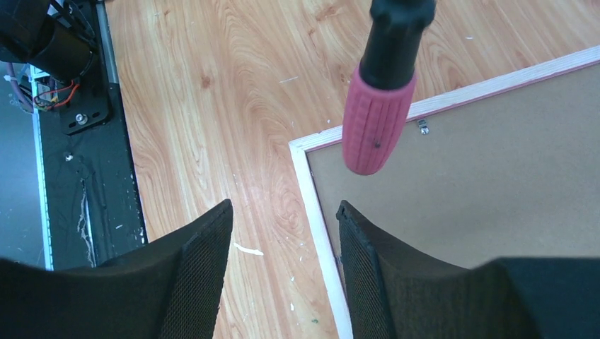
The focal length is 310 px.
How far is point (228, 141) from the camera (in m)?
0.35
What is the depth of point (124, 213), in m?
0.35
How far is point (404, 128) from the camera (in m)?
0.30
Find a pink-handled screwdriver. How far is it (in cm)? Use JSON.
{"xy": [384, 78], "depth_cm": 8.5}
